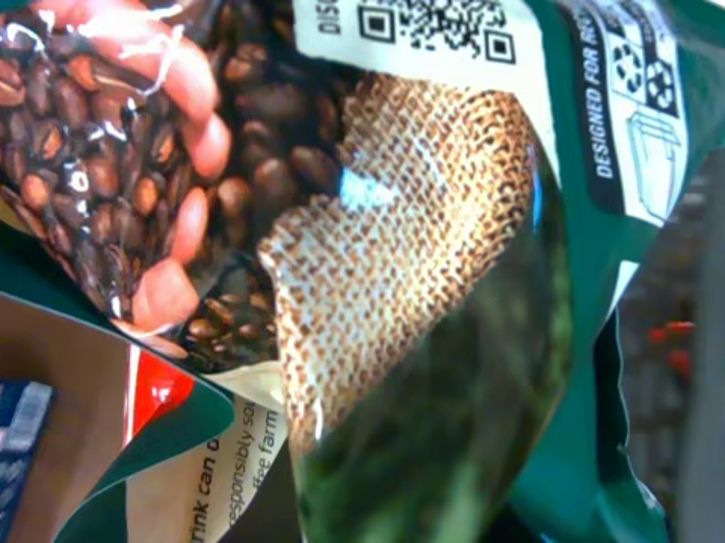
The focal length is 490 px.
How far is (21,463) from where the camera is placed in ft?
1.259

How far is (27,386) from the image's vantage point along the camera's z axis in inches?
15.09

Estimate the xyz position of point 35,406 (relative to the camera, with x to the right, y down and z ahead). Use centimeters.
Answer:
(-25.3, 10.5, 39.1)

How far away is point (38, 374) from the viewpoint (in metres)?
0.427

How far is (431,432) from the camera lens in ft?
0.208

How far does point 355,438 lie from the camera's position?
2.43 inches

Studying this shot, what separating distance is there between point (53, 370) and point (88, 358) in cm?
2.8

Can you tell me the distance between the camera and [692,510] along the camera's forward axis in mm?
152

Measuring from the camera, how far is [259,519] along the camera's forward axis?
60 mm

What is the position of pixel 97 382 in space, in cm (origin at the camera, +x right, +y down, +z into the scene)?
(-22.4, 9.4, 42.7)

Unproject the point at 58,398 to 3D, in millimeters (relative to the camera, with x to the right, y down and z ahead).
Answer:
(-253, 106, 420)

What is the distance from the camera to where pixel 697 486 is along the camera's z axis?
0.509 feet

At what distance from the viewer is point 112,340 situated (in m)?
0.441
